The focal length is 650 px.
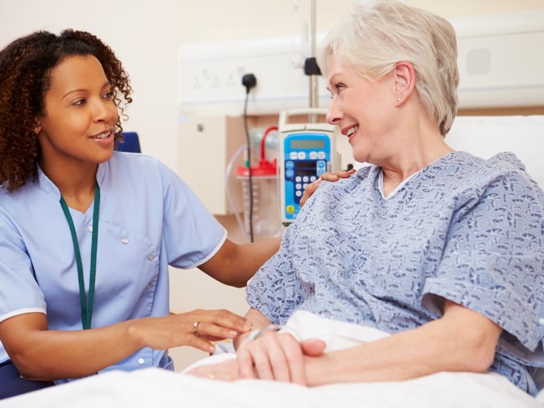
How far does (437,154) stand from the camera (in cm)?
137

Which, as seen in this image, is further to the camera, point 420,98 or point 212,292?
point 212,292

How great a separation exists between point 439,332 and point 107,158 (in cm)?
87

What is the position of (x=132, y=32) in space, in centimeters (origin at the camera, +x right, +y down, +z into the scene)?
(-63, -77, 294)

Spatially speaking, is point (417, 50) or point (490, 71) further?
point (490, 71)

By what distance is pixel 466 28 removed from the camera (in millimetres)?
2251

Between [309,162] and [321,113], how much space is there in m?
0.21

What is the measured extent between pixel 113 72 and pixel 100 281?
56 cm

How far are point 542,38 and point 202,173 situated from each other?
1.32 metres

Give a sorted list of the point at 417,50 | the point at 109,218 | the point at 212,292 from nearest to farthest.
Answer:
the point at 417,50 < the point at 109,218 < the point at 212,292

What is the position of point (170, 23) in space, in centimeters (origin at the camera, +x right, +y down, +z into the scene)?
(-44, -79, 284)

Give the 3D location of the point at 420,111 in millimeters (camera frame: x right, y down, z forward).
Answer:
(309, -193, 1365)

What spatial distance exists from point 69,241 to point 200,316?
393 mm

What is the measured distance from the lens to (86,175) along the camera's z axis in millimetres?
1577

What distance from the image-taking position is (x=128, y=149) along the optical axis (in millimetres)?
1968

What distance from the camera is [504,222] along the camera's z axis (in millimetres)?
1121

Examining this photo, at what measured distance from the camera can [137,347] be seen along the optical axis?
52.8 inches

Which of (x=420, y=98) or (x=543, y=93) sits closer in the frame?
(x=420, y=98)

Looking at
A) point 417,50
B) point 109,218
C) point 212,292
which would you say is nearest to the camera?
point 417,50

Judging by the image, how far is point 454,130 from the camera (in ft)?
5.68

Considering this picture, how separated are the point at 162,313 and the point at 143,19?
167 centimetres

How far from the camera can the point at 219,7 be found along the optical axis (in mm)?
2698

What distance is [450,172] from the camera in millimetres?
1287
